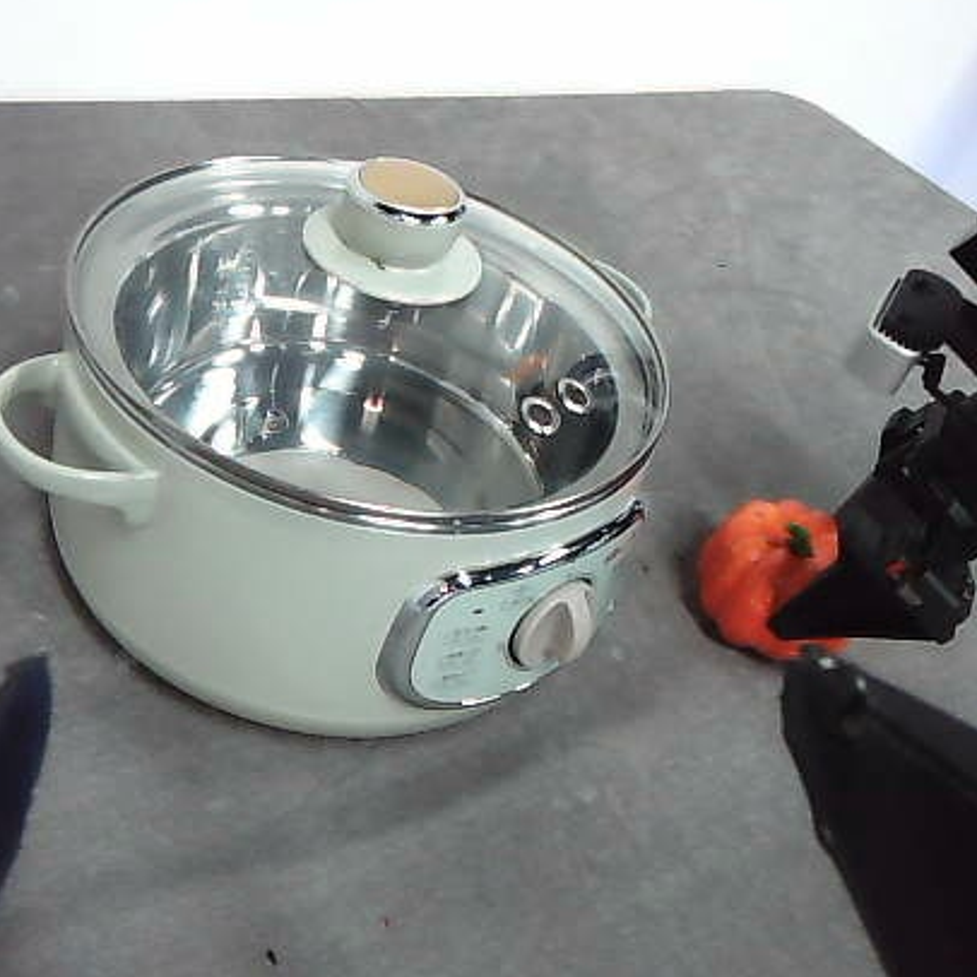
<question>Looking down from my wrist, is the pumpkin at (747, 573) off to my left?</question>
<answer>No</answer>
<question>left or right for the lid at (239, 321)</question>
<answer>left</answer>
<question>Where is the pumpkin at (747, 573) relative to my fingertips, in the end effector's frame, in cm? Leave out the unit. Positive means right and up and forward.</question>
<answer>[15.2, -15.5, 34.7]</answer>
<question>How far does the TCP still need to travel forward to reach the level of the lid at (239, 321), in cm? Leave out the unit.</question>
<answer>37.7</answer>
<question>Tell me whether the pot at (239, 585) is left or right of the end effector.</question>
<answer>left</answer>
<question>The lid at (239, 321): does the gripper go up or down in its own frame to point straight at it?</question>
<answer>down</answer>
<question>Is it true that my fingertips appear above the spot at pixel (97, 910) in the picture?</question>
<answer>Yes</answer>
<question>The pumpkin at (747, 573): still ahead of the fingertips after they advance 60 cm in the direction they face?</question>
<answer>No</answer>
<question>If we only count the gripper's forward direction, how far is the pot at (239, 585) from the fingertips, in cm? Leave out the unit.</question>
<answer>21.8</answer>
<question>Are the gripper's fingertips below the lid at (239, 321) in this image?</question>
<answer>Yes</answer>
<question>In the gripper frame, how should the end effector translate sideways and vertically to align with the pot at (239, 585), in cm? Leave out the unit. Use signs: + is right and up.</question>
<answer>[-6.2, -9.6]</answer>
